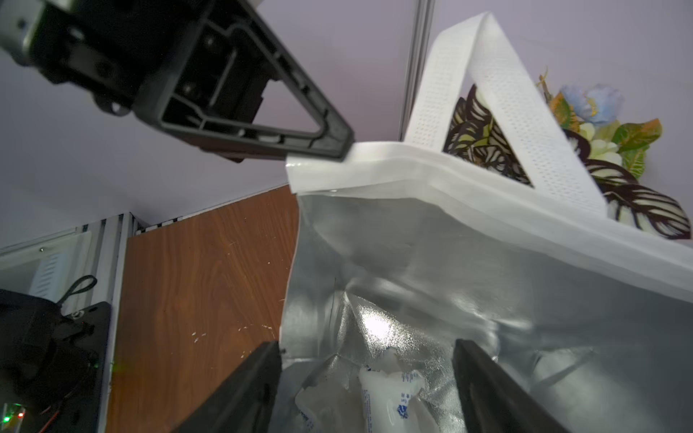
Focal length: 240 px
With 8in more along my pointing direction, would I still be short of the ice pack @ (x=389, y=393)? Nope.
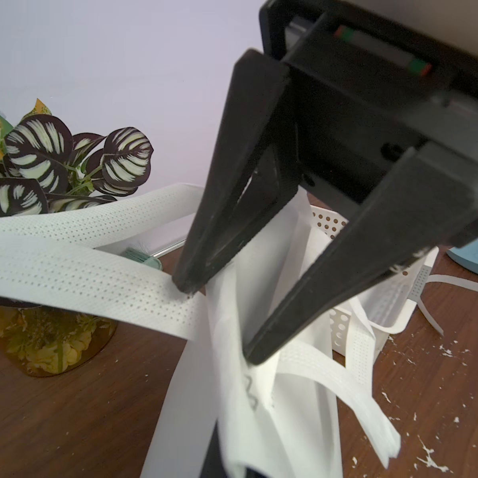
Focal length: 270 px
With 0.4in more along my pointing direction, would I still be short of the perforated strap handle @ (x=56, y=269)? Yep.
